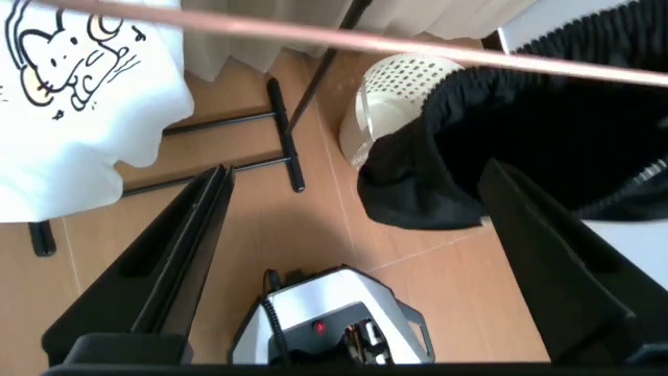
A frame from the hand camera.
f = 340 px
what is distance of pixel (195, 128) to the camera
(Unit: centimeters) ~110.0 centimeters
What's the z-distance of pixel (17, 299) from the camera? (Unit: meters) ~0.948 meters
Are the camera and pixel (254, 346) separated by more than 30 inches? yes
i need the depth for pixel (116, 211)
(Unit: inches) ~41.2 inches
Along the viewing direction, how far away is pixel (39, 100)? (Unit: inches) ~15.4 inches
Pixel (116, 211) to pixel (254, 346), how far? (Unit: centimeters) ~58.5 centimeters
